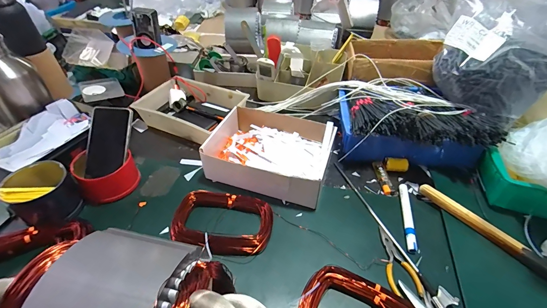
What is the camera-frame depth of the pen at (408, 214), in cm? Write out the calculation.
Edges: (403, 184), (413, 253)
Actual span across the line of sight ≈ 13.0 cm
Span in pixels = √((413 − 403)² + (253 − 184)²) = 70 px
Focal length ≈ 280 px
Distance from the camera = focal length × actual span / span in pixels = 280 × 13.0 / 70 = 52.0 cm
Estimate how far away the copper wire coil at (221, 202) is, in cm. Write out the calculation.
Edges: (172, 217), (272, 230)
Actual span across the line of sight ≈ 17.7 cm
Span in pixels = √((272 − 172)² + (230 − 217)²) = 101 px
Distance from the camera = focal length × actual span / span in pixels = 280 × 17.7 / 101 = 49.1 cm
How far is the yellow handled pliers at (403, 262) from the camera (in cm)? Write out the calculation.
Edges: (379, 226), (424, 300)
Actual span across the line of sight ≈ 14.1 cm
Span in pixels = √((424 − 379)² + (300 − 226)²) = 87 px
Distance from the camera = focal length × actual span / span in pixels = 280 × 14.1 / 87 = 45.4 cm
